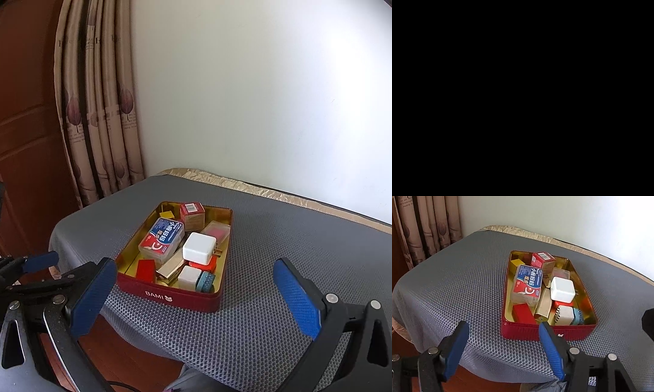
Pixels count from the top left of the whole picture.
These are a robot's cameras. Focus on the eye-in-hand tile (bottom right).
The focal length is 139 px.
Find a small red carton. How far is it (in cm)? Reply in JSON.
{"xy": [543, 260], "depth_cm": 32.9}
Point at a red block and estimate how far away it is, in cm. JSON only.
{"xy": [523, 314], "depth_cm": 26.2}
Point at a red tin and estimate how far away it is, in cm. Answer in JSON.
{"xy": [526, 332], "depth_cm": 22.2}
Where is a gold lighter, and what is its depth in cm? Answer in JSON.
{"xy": [543, 306], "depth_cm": 27.6}
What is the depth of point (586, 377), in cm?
5.0
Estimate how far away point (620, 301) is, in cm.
33.3
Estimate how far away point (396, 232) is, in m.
0.569
